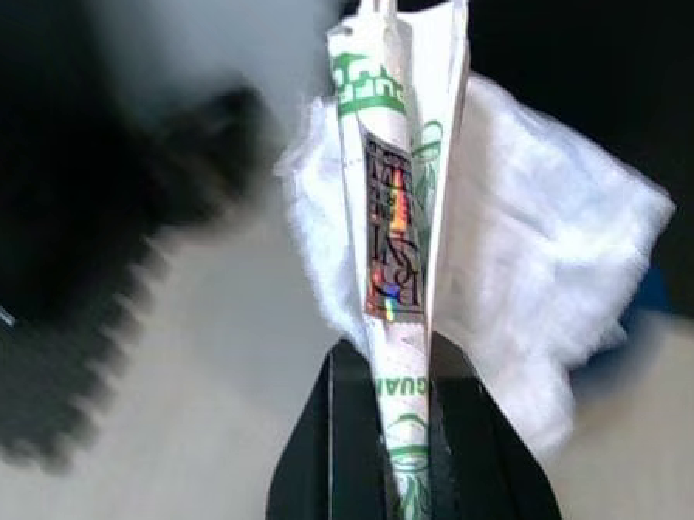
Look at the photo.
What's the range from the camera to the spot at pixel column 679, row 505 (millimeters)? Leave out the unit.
840
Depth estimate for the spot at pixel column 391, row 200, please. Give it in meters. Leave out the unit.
0.098
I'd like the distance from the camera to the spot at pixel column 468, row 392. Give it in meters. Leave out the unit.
0.082
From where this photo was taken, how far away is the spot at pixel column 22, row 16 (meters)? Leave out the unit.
0.798
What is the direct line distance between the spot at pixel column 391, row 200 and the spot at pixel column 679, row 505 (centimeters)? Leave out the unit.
92.5
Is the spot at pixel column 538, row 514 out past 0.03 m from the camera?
Yes.
